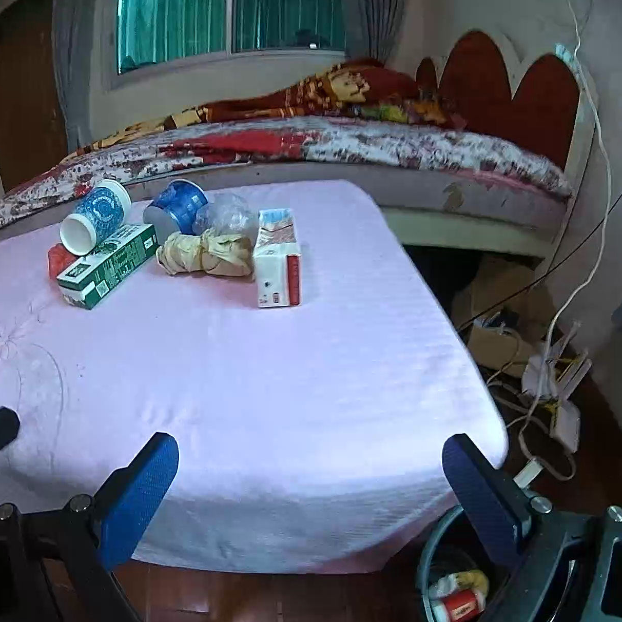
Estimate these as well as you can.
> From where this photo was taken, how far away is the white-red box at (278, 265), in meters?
0.237 meters
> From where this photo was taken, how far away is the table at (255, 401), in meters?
0.201 meters
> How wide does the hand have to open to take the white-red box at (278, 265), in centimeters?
3.7 centimeters
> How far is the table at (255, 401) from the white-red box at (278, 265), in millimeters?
105 millimeters
